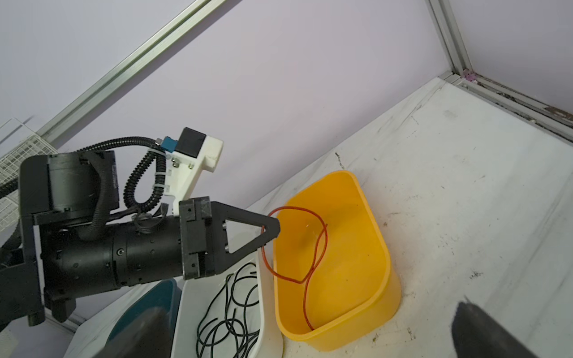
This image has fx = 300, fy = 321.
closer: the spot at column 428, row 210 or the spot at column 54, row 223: The spot at column 54, row 223.
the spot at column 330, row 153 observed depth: 69.6 cm.
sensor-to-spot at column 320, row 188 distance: 54.0 cm.
